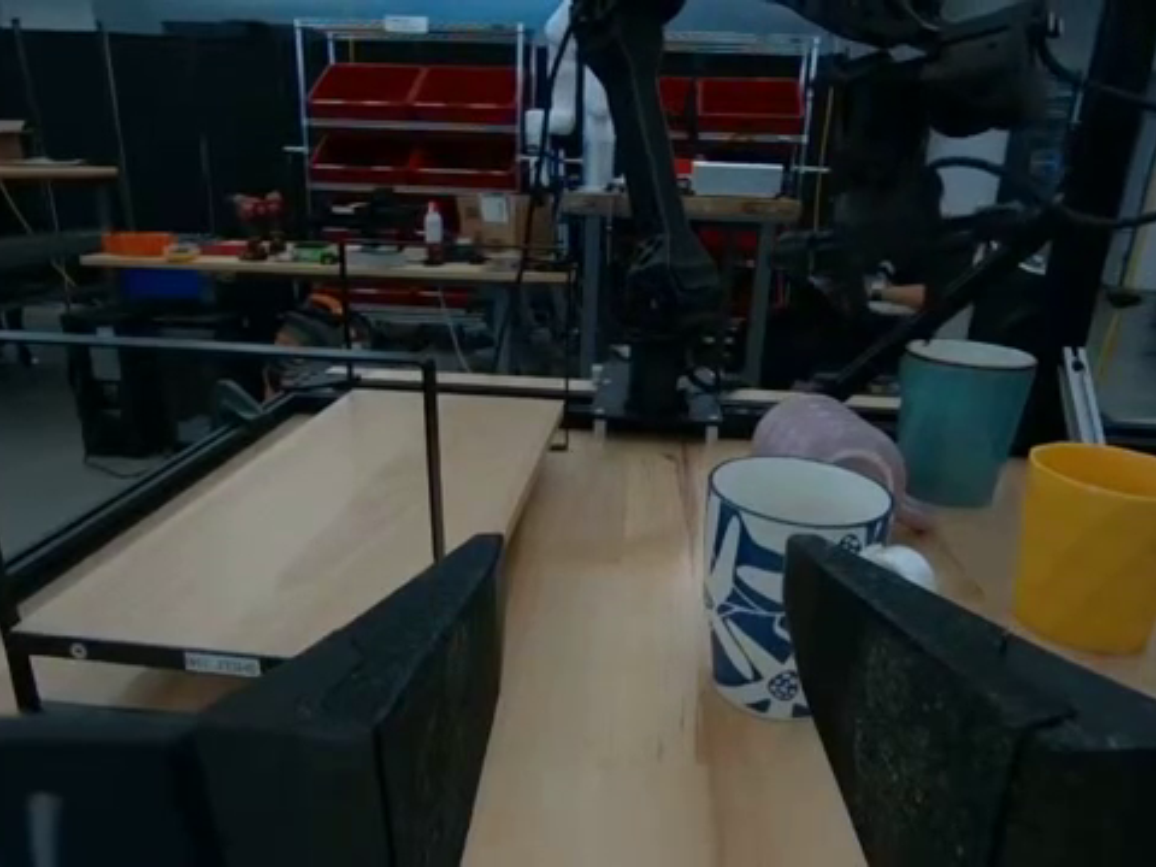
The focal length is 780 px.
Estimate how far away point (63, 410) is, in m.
3.821
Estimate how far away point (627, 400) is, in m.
0.768
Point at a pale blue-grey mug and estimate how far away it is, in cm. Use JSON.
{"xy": [964, 376], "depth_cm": 58.8}
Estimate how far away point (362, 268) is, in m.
3.117
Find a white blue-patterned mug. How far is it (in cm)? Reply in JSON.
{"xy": [779, 497], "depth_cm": 36.0}
